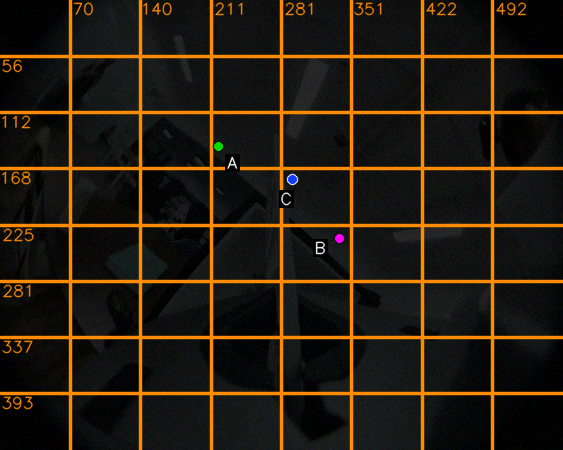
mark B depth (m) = 3.16
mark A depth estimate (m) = 2.84
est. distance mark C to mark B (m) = 1.88
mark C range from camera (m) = 3.09
